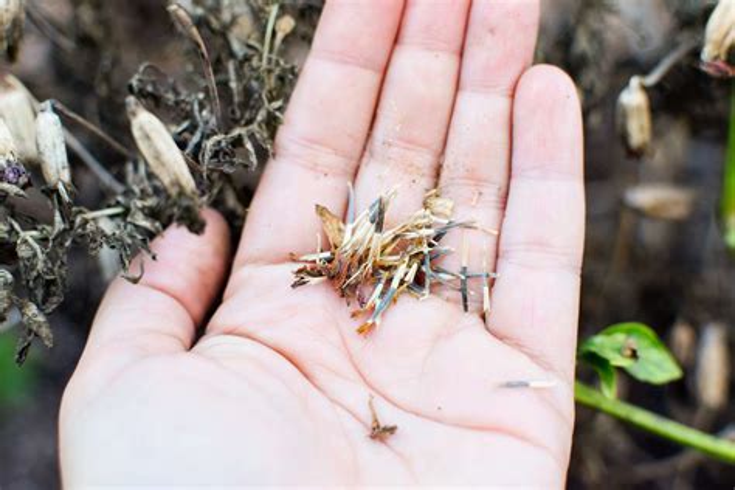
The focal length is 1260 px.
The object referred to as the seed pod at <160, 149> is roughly 0.027 meters long.
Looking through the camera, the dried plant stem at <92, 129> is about 0.329 meters away.
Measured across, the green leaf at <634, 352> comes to 0.013 meters.
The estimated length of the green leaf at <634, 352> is 0.025 meters.
